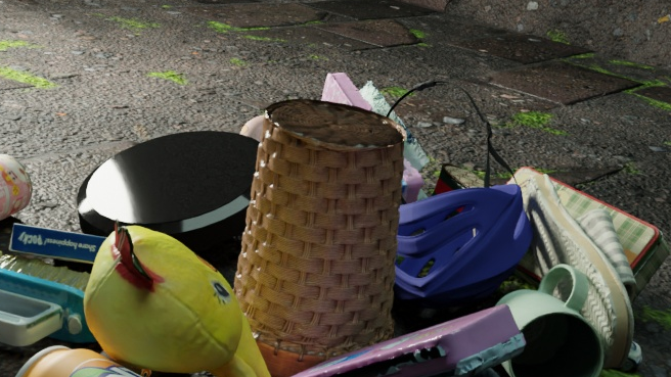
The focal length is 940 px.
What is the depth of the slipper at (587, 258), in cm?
91.0
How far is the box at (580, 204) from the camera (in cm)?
103.4
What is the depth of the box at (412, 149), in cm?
120.4
